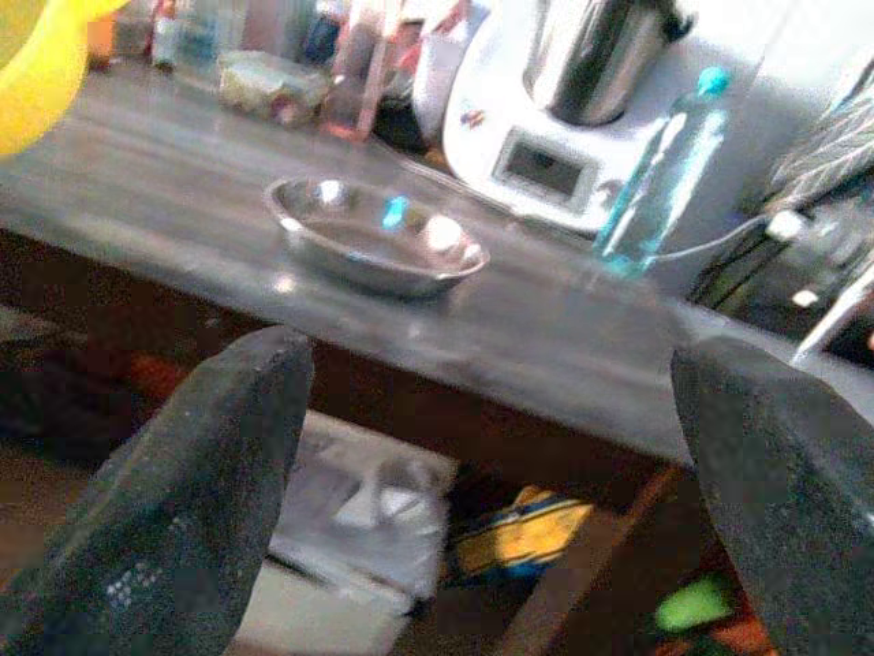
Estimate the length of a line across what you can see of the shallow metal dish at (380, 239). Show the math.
True size ~ 14.2 cm
Edges: (266, 194), (469, 275)
Apparent size = sqrt((469 - 266)**2 + (275 - 194)**2) = 219 px
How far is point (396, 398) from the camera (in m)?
0.34
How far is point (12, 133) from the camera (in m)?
0.18
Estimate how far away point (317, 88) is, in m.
0.71
